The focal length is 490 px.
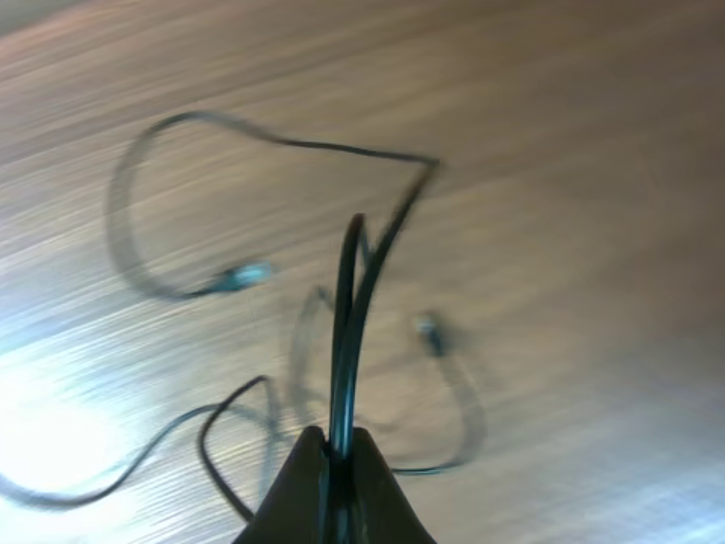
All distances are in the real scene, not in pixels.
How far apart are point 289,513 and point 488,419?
0.931 ft

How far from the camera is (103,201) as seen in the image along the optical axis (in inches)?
13.34

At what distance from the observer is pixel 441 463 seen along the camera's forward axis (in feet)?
1.041

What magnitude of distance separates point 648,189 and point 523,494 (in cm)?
22.3

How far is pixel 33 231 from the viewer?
0.335 m

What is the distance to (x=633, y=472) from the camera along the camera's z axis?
0.319 meters

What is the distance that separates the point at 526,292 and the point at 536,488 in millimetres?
126

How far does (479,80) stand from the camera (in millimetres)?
357

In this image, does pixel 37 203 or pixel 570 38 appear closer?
pixel 37 203

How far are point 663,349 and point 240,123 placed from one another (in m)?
0.328

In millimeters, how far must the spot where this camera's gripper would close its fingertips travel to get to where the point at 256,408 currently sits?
241

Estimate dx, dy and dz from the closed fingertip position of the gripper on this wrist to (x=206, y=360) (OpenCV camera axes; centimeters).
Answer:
(-10.0, 2.5, 22.9)

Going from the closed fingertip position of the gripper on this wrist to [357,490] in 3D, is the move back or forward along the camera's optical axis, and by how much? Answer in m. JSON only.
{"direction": "back", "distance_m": 0.027}

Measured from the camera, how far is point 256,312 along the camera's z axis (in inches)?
12.97

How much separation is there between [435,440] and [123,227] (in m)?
0.258

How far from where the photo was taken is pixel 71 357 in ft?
1.058

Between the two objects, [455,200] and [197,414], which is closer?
[197,414]

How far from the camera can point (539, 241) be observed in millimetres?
340

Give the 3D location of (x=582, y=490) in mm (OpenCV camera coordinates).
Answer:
(139, 138, 316)

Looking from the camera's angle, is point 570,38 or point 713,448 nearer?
point 713,448

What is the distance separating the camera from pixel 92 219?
1.105 ft

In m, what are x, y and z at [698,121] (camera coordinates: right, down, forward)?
(0.237, -0.106, 0.355)

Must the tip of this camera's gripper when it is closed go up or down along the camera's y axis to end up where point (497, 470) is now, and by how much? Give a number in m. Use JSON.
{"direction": "down", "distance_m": 0.092}

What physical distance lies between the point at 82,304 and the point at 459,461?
275 millimetres

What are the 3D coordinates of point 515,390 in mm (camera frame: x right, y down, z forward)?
(100, 77, 325)
